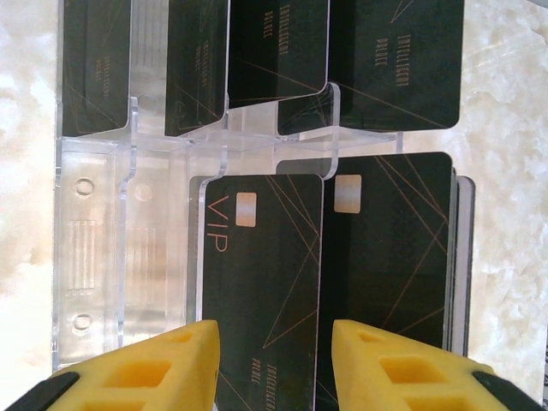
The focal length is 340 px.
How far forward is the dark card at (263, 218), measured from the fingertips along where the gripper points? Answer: 2.7 cm
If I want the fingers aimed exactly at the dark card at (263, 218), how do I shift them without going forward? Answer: Left 0.4 cm and up 2.3 cm
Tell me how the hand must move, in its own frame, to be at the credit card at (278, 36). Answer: Right 0.1 cm, up 7.5 cm and forward 4.6 cm
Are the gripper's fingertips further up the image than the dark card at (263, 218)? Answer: No
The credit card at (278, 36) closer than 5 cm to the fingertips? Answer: No
